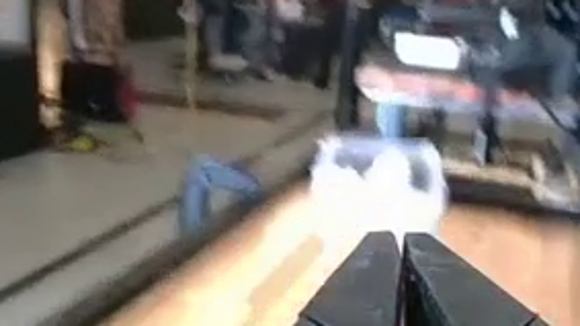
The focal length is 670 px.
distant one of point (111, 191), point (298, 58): Point (298, 58).
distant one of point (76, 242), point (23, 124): Point (23, 124).
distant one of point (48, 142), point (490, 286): Point (48, 142).
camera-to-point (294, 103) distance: 517 cm.
